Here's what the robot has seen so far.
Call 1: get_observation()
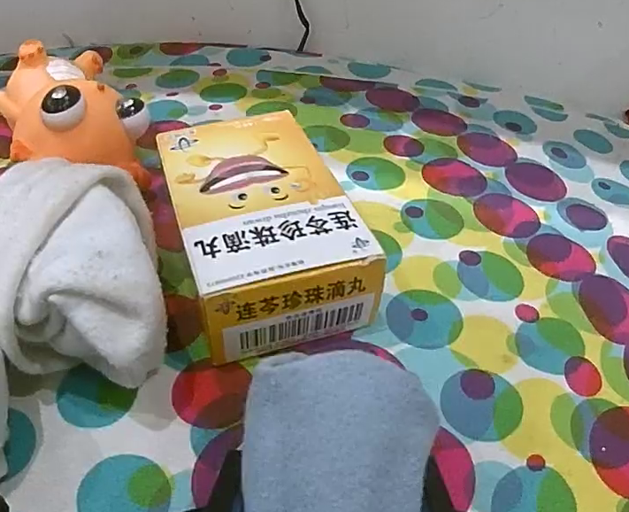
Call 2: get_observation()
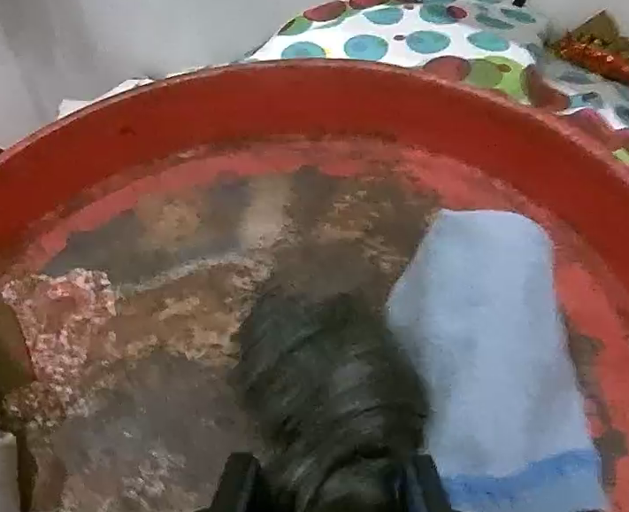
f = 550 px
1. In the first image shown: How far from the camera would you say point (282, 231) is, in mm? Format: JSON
{"value_mm": 149}
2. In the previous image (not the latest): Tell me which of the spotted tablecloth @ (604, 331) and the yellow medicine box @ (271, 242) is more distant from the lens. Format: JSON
{"value": "spotted tablecloth"}
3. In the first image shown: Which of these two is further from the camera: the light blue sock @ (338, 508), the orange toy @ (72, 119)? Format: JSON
{"value": "orange toy"}
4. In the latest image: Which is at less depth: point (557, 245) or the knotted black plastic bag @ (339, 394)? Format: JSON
{"value": "knotted black plastic bag @ (339, 394)"}
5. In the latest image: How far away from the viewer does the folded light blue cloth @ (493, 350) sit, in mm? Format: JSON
{"value_mm": 135}
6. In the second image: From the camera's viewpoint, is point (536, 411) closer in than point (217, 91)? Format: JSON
{"value": true}
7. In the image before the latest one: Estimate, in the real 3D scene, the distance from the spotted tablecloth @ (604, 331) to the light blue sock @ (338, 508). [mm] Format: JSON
{"value_mm": 128}
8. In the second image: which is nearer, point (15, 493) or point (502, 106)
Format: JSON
{"value": "point (15, 493)"}
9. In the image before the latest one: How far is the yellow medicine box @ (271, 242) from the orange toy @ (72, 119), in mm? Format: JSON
{"value_mm": 93}
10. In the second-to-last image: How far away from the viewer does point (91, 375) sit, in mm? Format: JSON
{"value_mm": 146}
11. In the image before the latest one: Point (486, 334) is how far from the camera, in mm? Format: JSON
{"value_mm": 165}
